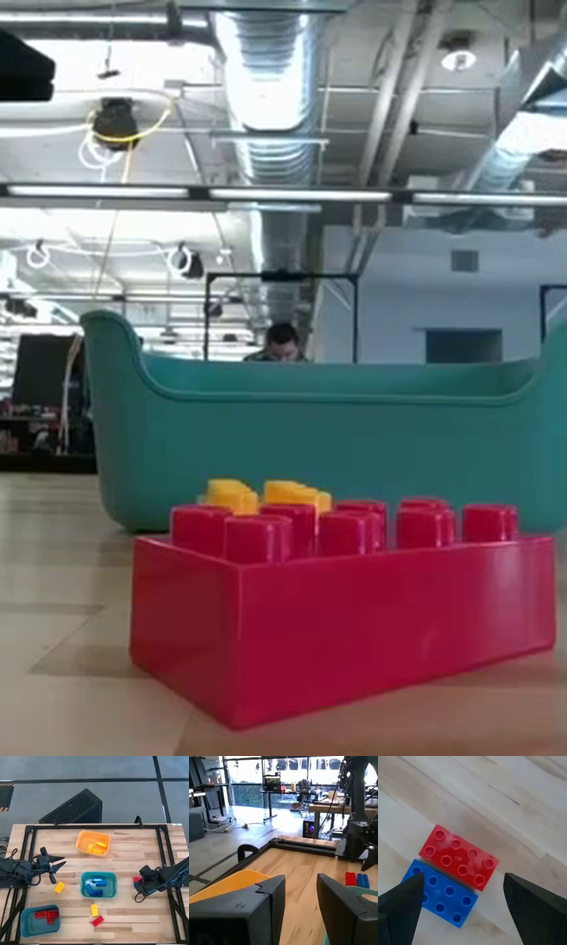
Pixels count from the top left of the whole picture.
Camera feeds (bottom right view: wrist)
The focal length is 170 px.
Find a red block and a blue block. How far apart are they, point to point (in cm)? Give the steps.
Red block: at (459, 863), depth ≈ 14.4 cm
Blue block: at (446, 897), depth ≈ 14.1 cm
Offset across the image ≈ 3.0 cm
Depth offset = 14.4 − 14.1 = 0.3 cm
Total distance = √(offset across the image² + depth offset²) = √(3.0² + 0.3²) = 3.0 cm
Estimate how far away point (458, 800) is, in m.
0.169
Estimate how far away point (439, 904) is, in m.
0.141
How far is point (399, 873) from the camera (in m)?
0.164
